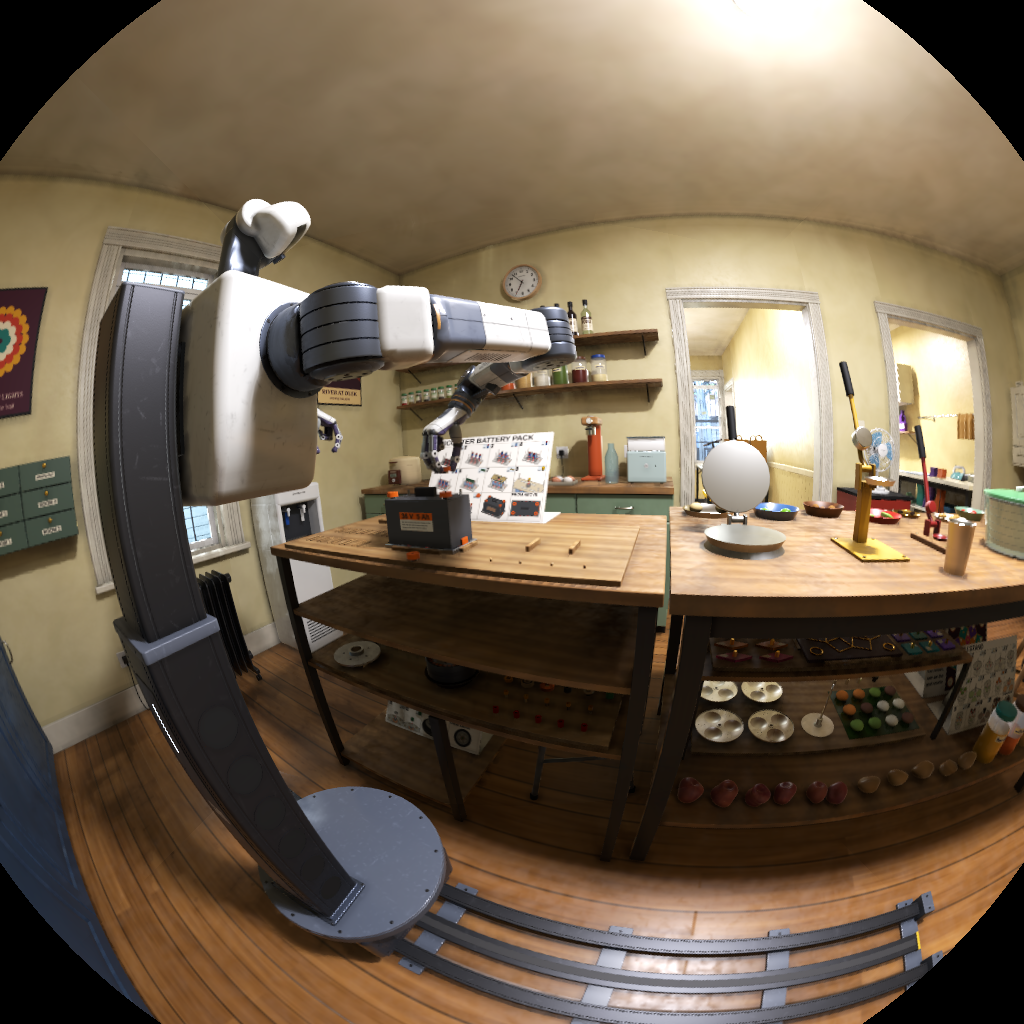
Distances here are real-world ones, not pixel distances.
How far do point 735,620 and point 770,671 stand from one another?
16.27 inches

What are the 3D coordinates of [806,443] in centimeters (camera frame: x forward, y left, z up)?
(231.9, -236.5, 55.0)

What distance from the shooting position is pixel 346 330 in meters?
0.318

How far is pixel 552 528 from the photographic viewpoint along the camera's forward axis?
95.4 cm

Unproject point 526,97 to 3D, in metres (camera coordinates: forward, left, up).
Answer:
(0.943, -0.066, 1.893)

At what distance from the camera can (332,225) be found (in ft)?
6.034

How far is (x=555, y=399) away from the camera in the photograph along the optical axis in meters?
2.540

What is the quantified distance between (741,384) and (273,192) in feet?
18.913

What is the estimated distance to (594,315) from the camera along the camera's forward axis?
231.0 cm

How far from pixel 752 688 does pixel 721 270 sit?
97.77 inches

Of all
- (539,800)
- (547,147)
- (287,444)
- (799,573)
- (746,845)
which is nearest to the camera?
(287,444)

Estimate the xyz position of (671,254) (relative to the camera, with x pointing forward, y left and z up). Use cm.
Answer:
(199.5, -110.3, 178.1)

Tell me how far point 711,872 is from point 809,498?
269.4 cm

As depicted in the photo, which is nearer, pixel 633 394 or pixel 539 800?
pixel 539 800

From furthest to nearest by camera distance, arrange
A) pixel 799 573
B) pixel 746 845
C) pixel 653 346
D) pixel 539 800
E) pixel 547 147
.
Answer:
pixel 653 346
pixel 547 147
pixel 539 800
pixel 746 845
pixel 799 573

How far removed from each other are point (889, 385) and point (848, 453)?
2.050 ft

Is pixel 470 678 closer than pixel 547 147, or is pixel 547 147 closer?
pixel 470 678

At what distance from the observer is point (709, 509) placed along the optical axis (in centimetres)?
112.9

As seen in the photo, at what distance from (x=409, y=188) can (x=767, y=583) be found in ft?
8.492

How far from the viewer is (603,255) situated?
7.160 feet

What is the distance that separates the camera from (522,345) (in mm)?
495

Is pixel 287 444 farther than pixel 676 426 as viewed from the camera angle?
No

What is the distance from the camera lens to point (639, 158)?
135.0 cm
